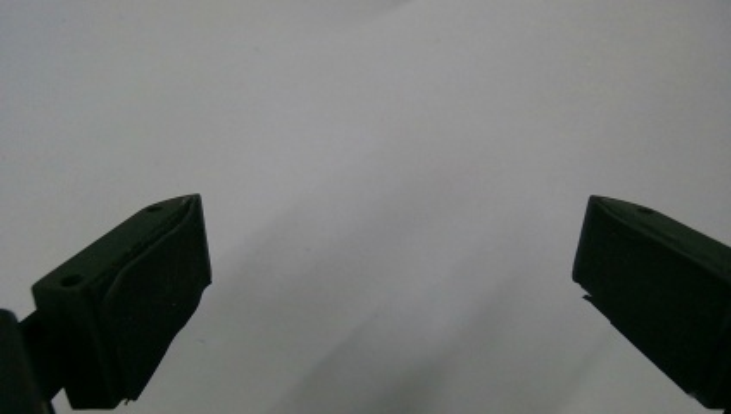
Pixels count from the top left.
Compute the depth of the surface at 83,52 in camera coordinates. In metres, please. Return JSON.
Answer: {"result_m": 0.23}
Compute the depth of the surface at 393,188 in camera coordinates. In metres, please. Return JSON.
Answer: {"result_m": 0.17}
Compute the depth of the surface at 609,245 in camera coordinates. In metres, please. Return JSON.
Answer: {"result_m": 0.08}
Compute the depth of the surface at 506,244 in camera coordinates. In metres, please. Return JSON.
Answer: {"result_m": 0.16}
